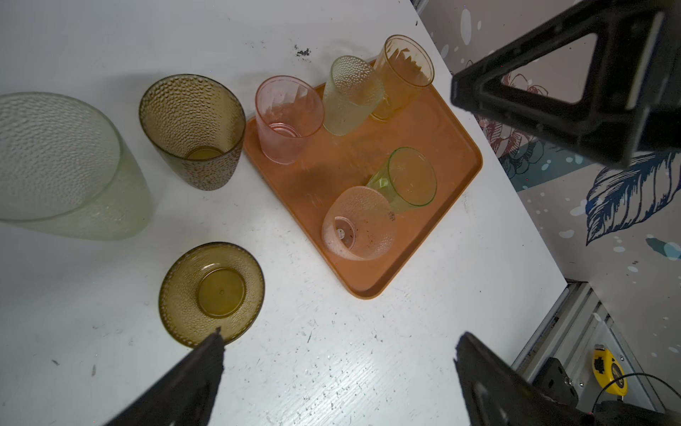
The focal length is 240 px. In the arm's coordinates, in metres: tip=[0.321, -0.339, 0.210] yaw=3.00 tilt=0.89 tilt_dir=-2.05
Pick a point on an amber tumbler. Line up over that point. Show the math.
Amber tumbler: pixel (192, 117)
Where the gripper would land: (269, 319)
Offset right in the picture: about -0.101 m
Offset up in the picture: about 0.182 m
Picture right, in the arm's axes = (cos(yaw), sin(yaw)) = (cos(3.00), sin(3.00)) = (-0.990, 0.141)
Picture up, in the arm's axes = (-sin(yaw), cos(yaw)) = (-0.141, -0.990)
Move = offset right * picture right + offset up * picture up = -0.101 * (-0.990, 0.141) + 0.182 * (-0.141, -0.990) = (0.074, -0.194) m
Goal = tip + move = (0.321, -0.339) + (0.074, -0.194) = (0.395, -0.533) m
Length of the move = sqrt(0.074^2 + (-0.194)^2) = 0.208 m
Lined up to begin with (within 0.02 m)? 0.208 >= 0.02, so no
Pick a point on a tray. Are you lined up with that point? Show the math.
Tray: pixel (339, 162)
Where the gripper would land: (269, 319)
Offset right in the picture: about 0.080 m
Offset up in the picture: about 0.197 m
Picture right, in the arm's axes = (cos(yaw), sin(yaw)) = (cos(3.00), sin(3.00)) = (-0.990, 0.141)
Picture up, in the arm's axes = (-sin(yaw), cos(yaw)) = (-0.141, -0.990)
Move = offset right * picture right + offset up * picture up = 0.080 * (-0.990, 0.141) + 0.197 * (-0.141, -0.990) = (-0.107, -0.184) m
Goal = tip + move = (0.321, -0.339) + (-0.107, -0.184) = (0.214, -0.523) m
Length of the move = sqrt((-0.107)^2 + (-0.184)^2) = 0.213 m
Lined up (within 0.02 m)? 0.213 >= 0.02, so no
